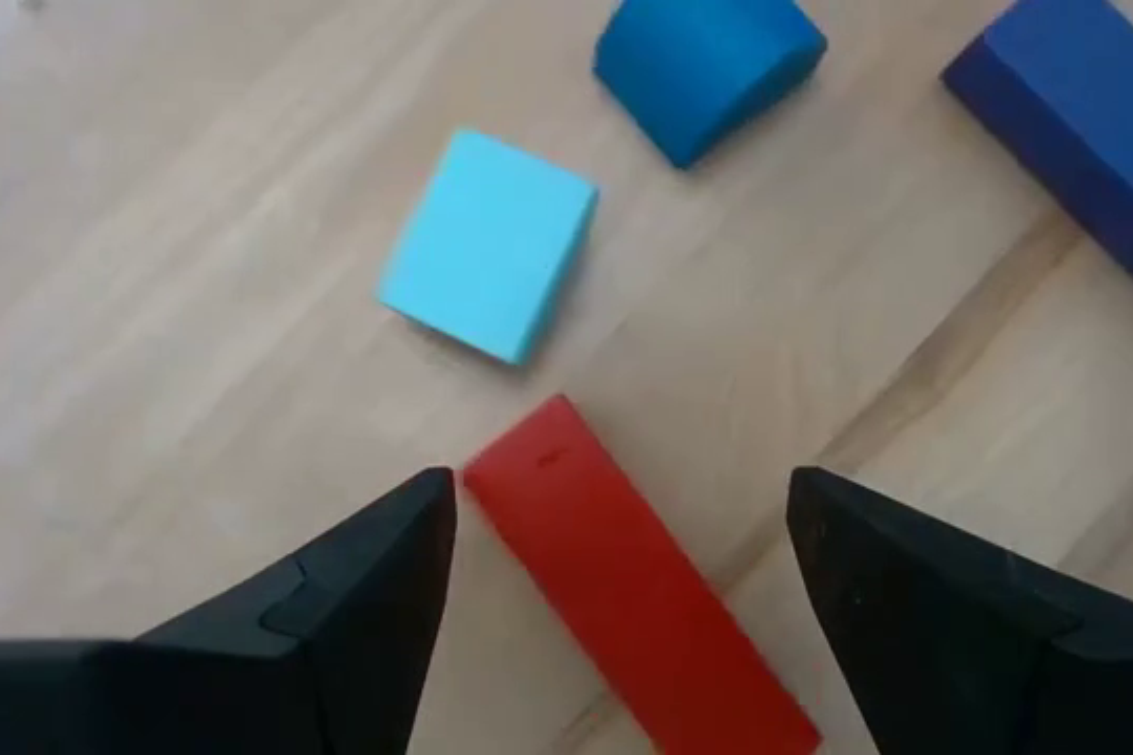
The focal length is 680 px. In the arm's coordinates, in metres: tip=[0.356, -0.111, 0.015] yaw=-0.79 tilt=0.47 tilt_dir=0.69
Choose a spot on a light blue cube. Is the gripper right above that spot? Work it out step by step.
Light blue cube: pixel (489, 244)
Spot straight below the gripper: (609, 501)
Error right in the picture ≈ -0.021 m
Error up in the picture ≈ 0.045 m
Picture right, in the arm's axes = (cos(yaw), sin(yaw)) = (cos(-0.79), sin(-0.79)) = (0.704, -0.710)
Picture up, in the arm's axes = (-sin(yaw), cos(yaw)) = (0.710, 0.704)
Move = error right * picture right + error up * picture up = -0.021 * (0.704, -0.710) + 0.045 * (0.710, 0.704) = (0.017, 0.047) m
New position = tip + move = (0.356, -0.111) + (0.017, 0.047) = (0.373, -0.064) m
Distance to move = sqrt(0.017^2 + 0.047^2) = 0.050 m
Lined up (within 0.02 m)? 0.050 >= 0.02, so no
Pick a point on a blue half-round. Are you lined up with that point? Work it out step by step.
Blue half-round: pixel (706, 70)
Spot straight below the gripper: (609, 501)
Error right in the picture ≈ 0.018 m
Error up in the picture ≈ 0.078 m
Picture right, in the arm's axes = (cos(yaw), sin(yaw)) = (cos(-0.79), sin(-0.79)) = (0.704, -0.710)
Picture up, in the arm's axes = (-sin(yaw), cos(yaw)) = (0.710, 0.704)
Move = error right * picture right + error up * picture up = 0.018 * (0.704, -0.710) + 0.078 * (0.710, 0.704) = (0.068, 0.042) m
New position = tip + move = (0.356, -0.111) + (0.068, 0.042) = (0.424, -0.069) m
Distance to move = sqrt(0.068^2 + 0.042^2) = 0.080 m
Lined up (within 0.02 m)? 0.080 >= 0.02, so no
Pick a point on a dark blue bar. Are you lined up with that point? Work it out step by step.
Dark blue bar: pixel (1104, 147)
Spot straight below the gripper: (609, 501)
Error right in the picture ≈ 0.090 m
Error up in the picture ≈ 0.063 m
Picture right, in the arm's axes = (cos(yaw), sin(yaw)) = (cos(-0.79), sin(-0.79)) = (0.704, -0.710)
Picture up, in the arm's axes = (-sin(yaw), cos(yaw)) = (0.710, 0.704)
Move = error right * picture right + error up * picture up = 0.090 * (0.704, -0.710) + 0.063 * (0.710, 0.704) = (0.108, -0.020) m
New position = tip + move = (0.356, -0.111) + (0.108, -0.020) = (0.464, -0.131) m
Distance to move = sqrt(0.108^2 + (-0.020)^2) = 0.110 m
Lined up (within 0.02 m)? 0.110 >= 0.02, so no
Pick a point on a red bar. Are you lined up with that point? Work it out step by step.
Red bar: pixel (632, 588)
Spot straight below the gripper: (609, 501)
Error right in the picture ≈ 0.004 m
Error up in the picture ≈ -0.015 m
Picture right, in the arm's axes = (cos(yaw), sin(yaw)) = (cos(-0.79), sin(-0.79)) = (0.704, -0.710)
Picture up, in the arm's axes = (-sin(yaw), cos(yaw)) = (0.710, 0.704)
Move = error right * picture right + error up * picture up = 0.004 * (0.704, -0.710) + (-0.015) * (0.710, 0.704) = (-0.008, -0.013) m
New position = tip + move = (0.356, -0.111) + (-0.008, -0.013) = (0.348, -0.124) m
Distance to move = sqrt((-0.008)^2 + (-0.013)^2) = 0.015 m
Lined up (within 0.02 m)? 0.015 < 0.02, so yes
